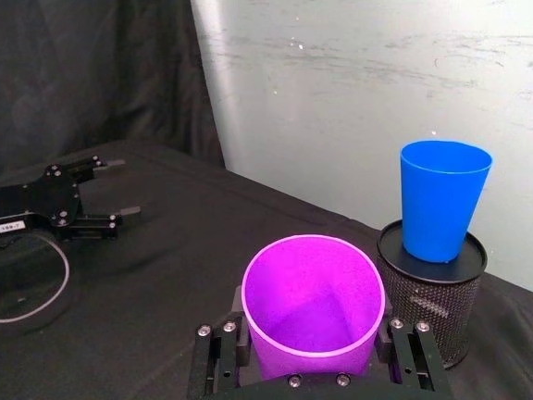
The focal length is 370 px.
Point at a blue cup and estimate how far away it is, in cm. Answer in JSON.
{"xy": [441, 209], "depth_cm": 25.5}
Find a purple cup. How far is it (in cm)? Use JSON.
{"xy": [314, 293], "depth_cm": 17.1}
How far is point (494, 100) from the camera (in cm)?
60.3
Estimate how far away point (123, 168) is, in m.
0.708
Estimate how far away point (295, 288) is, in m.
0.170
